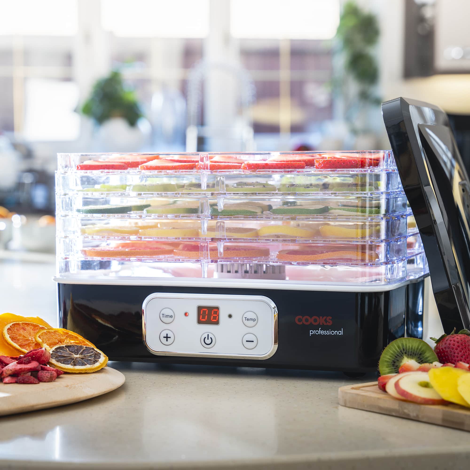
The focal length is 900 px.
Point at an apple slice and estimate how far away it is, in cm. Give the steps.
Location: (417, 389)
Edges: (397, 379), (446, 402)
Apparent size = √((446 − 397)² + (402 − 379)²) = 54 px
True size ≈ 4.2 cm
Depth = focal length × true size / apparent size = 900 × 4.2 / 54 = 70.0 cm
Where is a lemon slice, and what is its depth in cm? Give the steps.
Location: (77, 358)
Edges: (50, 356), (107, 360)
Apparent size = √((107 − 50)² + (360 − 356)²) = 57 px
True size ≈ 4.9 cm
Depth = focal length × true size / apparent size = 900 × 4.9 / 57 = 77.4 cm
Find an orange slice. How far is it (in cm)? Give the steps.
Location: (59, 338)
Edges: (34, 337), (94, 344)
Apparent size = √((94 − 34)² + (344 − 337)²) = 60 px
True size ≈ 5.4 cm
Depth = focal length × true size / apparent size = 900 × 5.4 / 60 = 81.0 cm
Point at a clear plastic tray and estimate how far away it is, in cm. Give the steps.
Location: (236, 218)
Edges: (58, 213), (414, 224)
Apparent size = √((414 − 58)² + (224 − 213)²) = 356 px
True size ≈ 33.7 cm
Depth = focal length × true size / apparent size = 900 × 33.7 / 356 = 85.2 cm
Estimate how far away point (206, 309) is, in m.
0.824
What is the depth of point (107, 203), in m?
0.885
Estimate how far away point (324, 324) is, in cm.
80.6
